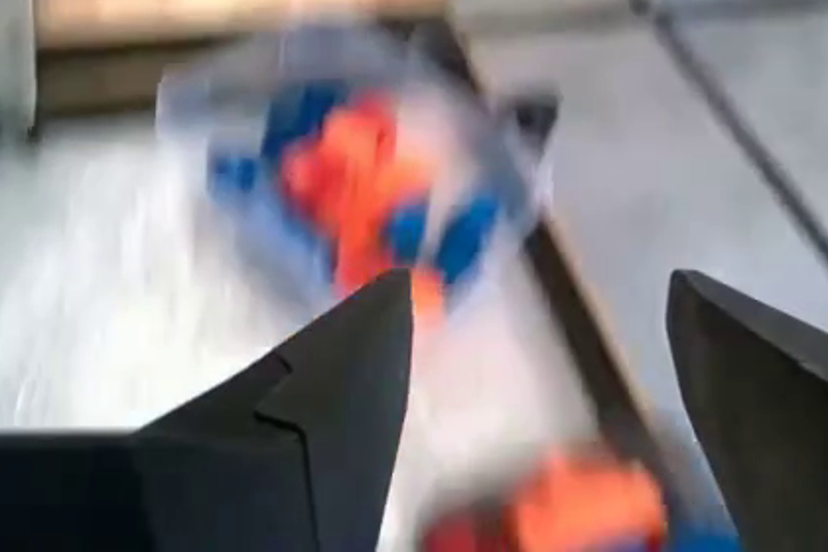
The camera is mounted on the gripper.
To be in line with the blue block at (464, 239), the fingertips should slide 0.012 meters left.
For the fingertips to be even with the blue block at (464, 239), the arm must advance 0.254 meters.
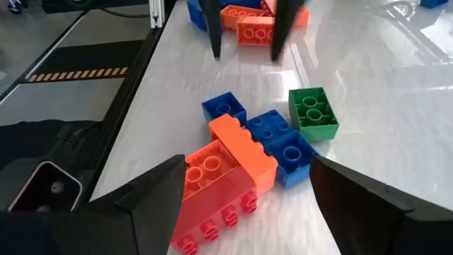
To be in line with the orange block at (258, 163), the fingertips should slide 0.012 meters right.
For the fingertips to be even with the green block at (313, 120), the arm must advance 0.086 meters.
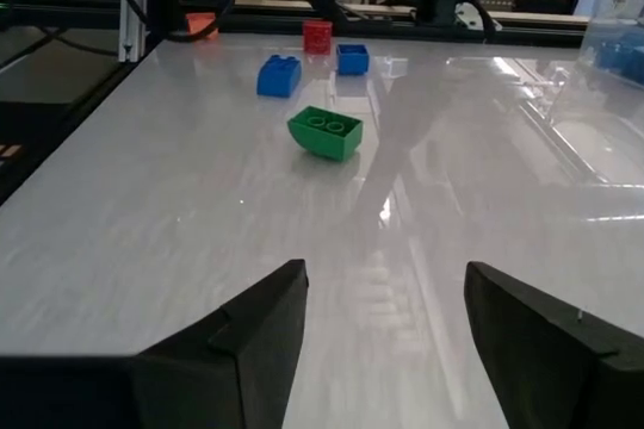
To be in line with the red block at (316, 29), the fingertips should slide 0.047 meters left.
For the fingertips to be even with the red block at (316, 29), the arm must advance 0.398 meters.
